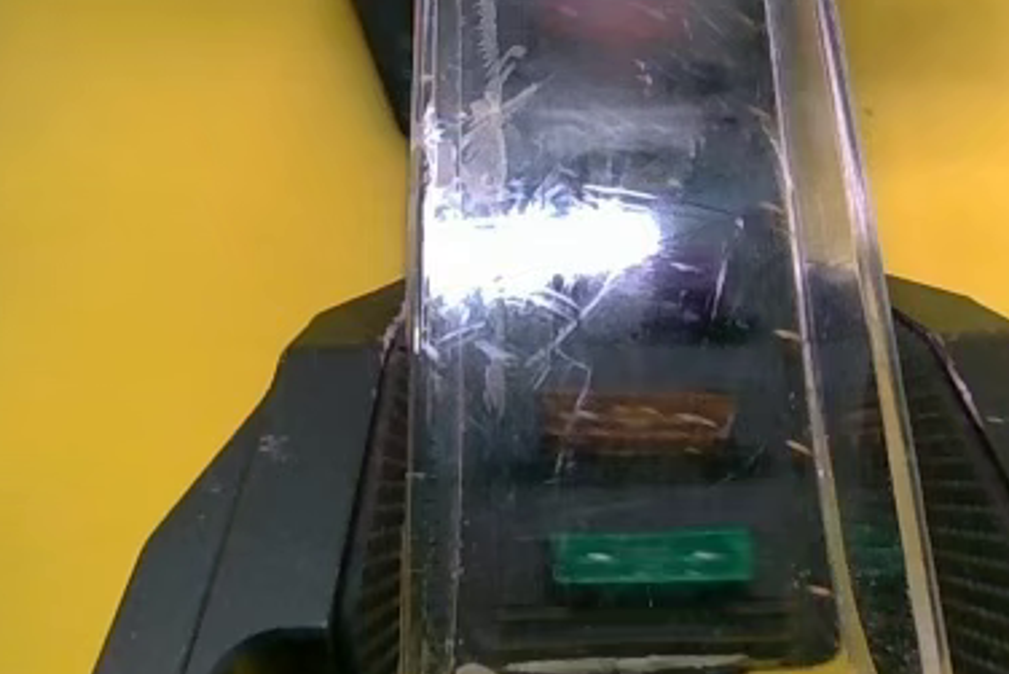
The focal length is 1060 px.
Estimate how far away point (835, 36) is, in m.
0.102
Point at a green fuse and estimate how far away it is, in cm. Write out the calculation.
Location: (680, 557)
Opposite edges: (554, 558), (752, 558)
Span in the image = 752 - 554 = 198 px
Actual span ≈ 1.6 cm
Depth = focal length · actual span / span in the image = 1060 · 1.6 / 198 = 8.6 cm
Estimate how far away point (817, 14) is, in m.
0.104
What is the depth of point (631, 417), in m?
0.088
